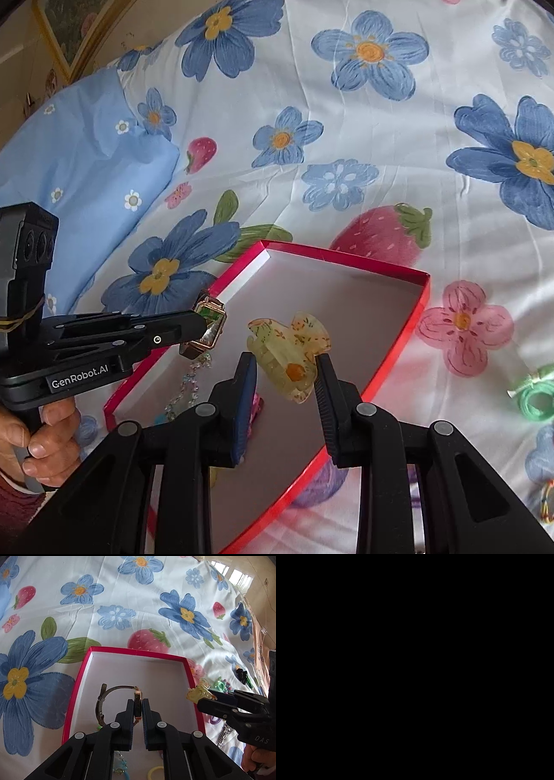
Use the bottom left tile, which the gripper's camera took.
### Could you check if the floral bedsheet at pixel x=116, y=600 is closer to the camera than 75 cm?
yes

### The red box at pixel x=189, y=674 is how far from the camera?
22.7 cm.

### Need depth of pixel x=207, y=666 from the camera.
Maybe 29.2 cm.

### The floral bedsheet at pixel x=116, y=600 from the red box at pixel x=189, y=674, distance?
Somewhere around 31.1 cm.

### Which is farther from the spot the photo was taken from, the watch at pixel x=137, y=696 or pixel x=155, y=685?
It would be pixel x=155, y=685.

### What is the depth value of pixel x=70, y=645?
Roughly 22.2 cm from the viewpoint.

